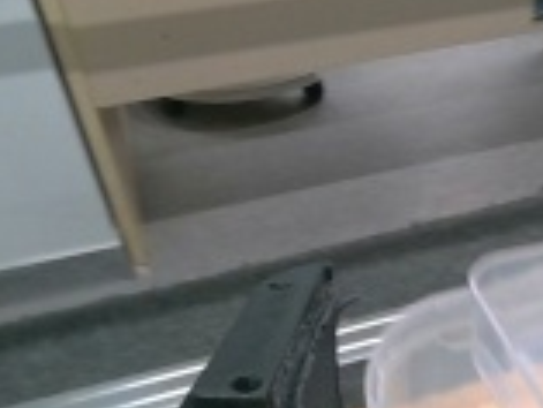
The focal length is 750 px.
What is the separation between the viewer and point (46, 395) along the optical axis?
49.07 inches

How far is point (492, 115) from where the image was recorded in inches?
69.01

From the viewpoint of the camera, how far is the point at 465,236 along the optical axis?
4.638 feet

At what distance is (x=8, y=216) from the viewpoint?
4.438 feet

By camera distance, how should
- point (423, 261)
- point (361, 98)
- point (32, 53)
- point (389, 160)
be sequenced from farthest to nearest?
point (361, 98) → point (389, 160) → point (423, 261) → point (32, 53)

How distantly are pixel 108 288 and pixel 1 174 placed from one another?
0.270 m

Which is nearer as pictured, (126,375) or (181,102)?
(126,375)

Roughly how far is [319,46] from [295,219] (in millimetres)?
372

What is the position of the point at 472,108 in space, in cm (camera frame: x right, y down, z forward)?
(48.6, -23.2, 179.3)

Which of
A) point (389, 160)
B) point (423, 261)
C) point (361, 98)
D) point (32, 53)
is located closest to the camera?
point (32, 53)

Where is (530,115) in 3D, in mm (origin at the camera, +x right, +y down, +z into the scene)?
(615, -213, 1733)

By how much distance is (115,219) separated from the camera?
4.570 ft

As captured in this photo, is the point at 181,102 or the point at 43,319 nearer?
the point at 43,319

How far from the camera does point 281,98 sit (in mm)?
1937

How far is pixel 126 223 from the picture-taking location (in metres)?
1.397

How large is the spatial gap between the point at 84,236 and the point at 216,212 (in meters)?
0.285

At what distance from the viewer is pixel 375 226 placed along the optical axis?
1476 millimetres

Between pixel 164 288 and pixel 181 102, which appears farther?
pixel 181 102

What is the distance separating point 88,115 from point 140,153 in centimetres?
51.1

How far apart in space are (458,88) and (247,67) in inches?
30.23

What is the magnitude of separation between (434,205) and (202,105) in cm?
70.2

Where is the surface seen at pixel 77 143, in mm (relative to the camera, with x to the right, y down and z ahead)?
(-300, -93, 1301)

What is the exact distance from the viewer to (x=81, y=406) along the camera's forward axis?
121.1cm
